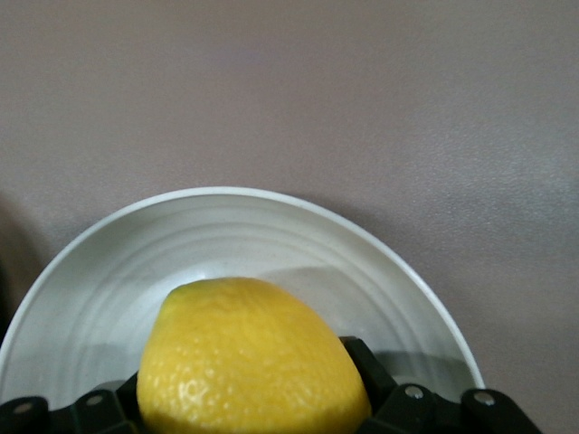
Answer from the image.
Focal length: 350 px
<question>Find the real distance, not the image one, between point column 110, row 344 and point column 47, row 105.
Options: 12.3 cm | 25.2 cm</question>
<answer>12.3 cm</answer>
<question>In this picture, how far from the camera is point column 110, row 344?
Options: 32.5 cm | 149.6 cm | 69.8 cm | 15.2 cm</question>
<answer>15.2 cm</answer>
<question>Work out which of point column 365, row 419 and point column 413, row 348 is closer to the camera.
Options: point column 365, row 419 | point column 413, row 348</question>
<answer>point column 365, row 419</answer>
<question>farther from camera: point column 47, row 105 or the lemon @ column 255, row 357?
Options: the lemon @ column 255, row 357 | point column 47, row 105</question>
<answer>point column 47, row 105</answer>
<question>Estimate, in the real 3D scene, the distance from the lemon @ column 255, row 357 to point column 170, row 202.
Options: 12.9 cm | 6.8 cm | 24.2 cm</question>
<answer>6.8 cm</answer>
